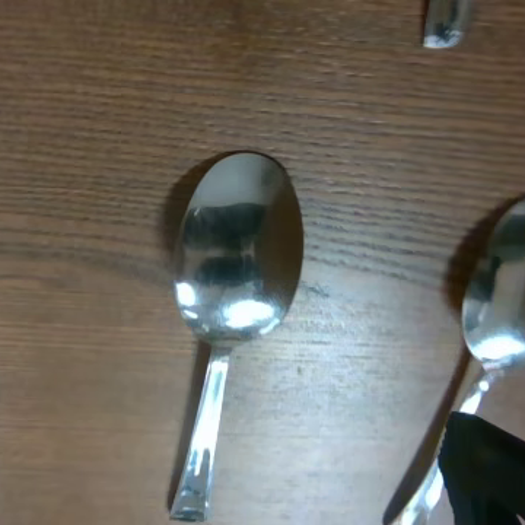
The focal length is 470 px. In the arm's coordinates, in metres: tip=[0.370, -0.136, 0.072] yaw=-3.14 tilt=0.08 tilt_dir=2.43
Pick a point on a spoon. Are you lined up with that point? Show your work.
Spoon: pixel (238, 247)
Spot straight below the gripper: (197, 264)
Error right in the image ~ 0.014 m
Error up in the image ~ 0.006 m
Image right, in the arm's axes = (cos(yaw), sin(yaw)) = (cos(-3.14), sin(-3.14)) = (-1.000, -0.002)
Image up, in the arm's axes = (-sin(yaw), cos(yaw)) = (0.002, -1.000)
Move = error right * image right + error up * image up = 0.014 * (-1.000, -0.002) + 0.006 * (0.002, -1.000) = (-0.014, -0.006) m
Target = tip + move = (0.370, -0.136) + (-0.014, -0.006) = (0.356, -0.142) m
Length of the move = sqrt((-0.014)**2 + (-0.006)**2) = 0.015 m
Lined up (within 0.02 m)? 0.015 < 0.02, so yes
